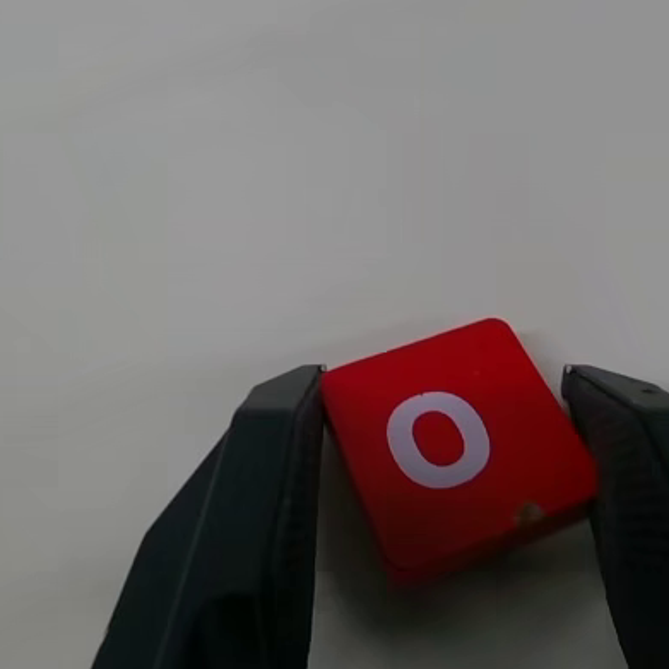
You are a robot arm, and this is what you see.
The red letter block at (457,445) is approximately 0.03 metres in width.
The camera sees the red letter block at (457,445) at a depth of 0.09 metres.
